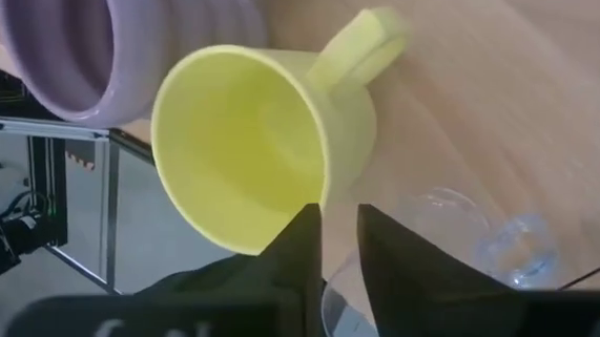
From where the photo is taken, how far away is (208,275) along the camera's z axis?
804mm

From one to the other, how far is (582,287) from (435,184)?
3.63 inches

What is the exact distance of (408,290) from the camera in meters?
0.069

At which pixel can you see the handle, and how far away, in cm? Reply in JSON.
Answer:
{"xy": [361, 42], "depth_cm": 12.1}

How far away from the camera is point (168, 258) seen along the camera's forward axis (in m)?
1.766

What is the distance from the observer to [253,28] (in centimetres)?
18.2

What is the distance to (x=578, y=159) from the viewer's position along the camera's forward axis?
163 mm

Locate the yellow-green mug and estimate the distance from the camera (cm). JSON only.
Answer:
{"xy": [248, 133], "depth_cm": 19.4}

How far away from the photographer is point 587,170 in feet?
0.533

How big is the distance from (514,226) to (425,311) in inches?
6.07

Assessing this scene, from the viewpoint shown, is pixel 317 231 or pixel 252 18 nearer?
pixel 317 231

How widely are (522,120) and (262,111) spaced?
138 mm

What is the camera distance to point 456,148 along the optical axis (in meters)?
0.186

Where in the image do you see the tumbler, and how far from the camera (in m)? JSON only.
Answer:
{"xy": [479, 238], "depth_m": 0.194}

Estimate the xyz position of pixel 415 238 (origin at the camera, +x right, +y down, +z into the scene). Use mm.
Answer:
(27, 17, 81)

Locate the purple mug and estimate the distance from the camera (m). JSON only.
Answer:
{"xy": [69, 39], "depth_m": 0.163}

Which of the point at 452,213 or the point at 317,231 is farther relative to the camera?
the point at 452,213

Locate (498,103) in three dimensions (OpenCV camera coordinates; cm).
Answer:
(10.2, -3.3, 17.2)

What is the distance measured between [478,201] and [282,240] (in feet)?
0.496

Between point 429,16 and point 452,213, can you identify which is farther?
point 452,213

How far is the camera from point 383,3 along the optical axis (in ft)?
0.603
